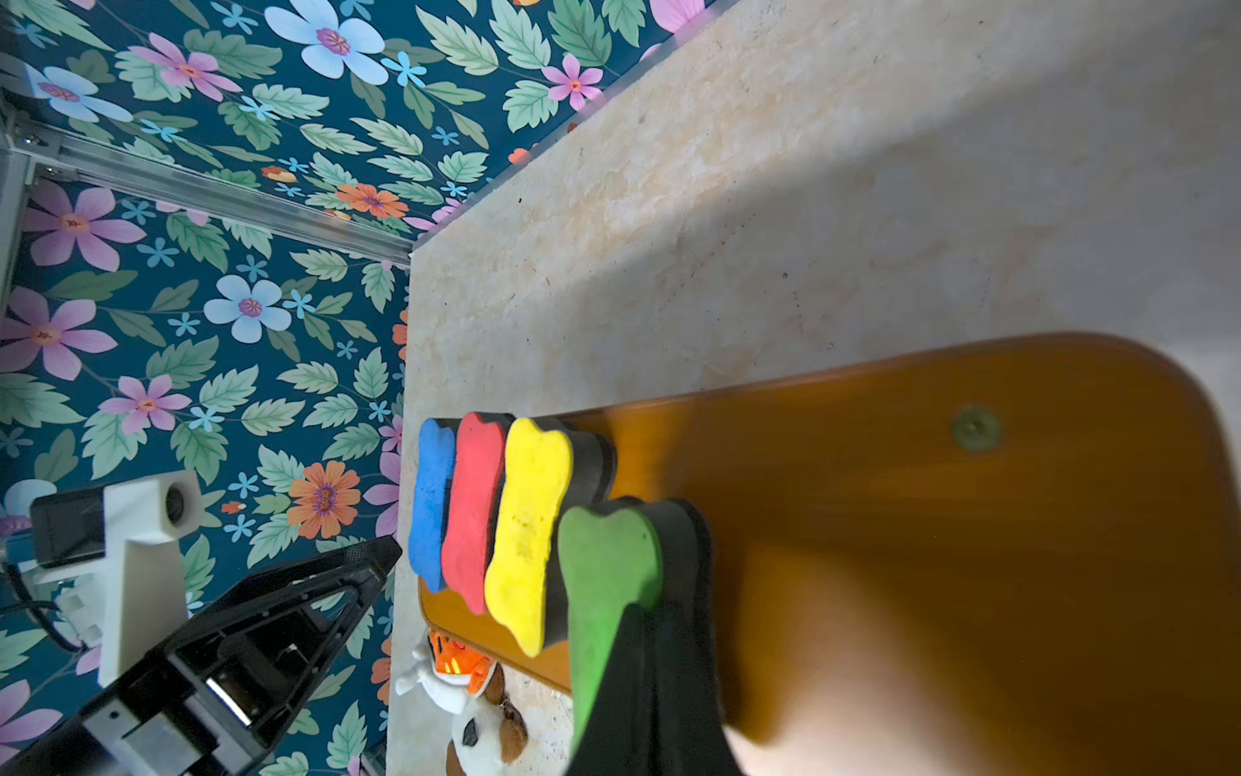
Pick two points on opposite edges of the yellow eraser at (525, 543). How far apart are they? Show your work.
Actual size ≈ 6.7 cm
Endpoints: (512, 633), (543, 431)
Size in pixels = √((543 − 512)² + (633 − 431)²) = 204 px
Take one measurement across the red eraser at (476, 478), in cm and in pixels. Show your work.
Actual size ≈ 7.0 cm
Endpoints: (462, 595), (485, 415)
Size in pixels = √((485 − 462)² + (595 − 415)²) = 181 px
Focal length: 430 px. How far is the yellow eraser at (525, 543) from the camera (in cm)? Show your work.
Distance from the camera = focal length × actual size / size in pixels = 430 × 6.7 / 204 = 14.1 cm
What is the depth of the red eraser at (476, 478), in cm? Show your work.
Distance from the camera = focal length × actual size / size in pixels = 430 × 7.0 / 181 = 16.6 cm
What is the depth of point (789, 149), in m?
0.278
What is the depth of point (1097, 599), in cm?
7.3
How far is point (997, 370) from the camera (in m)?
0.085
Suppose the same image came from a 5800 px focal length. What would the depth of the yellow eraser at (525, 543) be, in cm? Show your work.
Distance from the camera = focal length × actual size / size in pixels = 5800 × 6.7 / 204 = 190.5 cm
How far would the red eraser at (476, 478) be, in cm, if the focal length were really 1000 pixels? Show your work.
Distance from the camera = focal length × actual size / size in pixels = 1000 × 7.0 / 181 = 38.7 cm
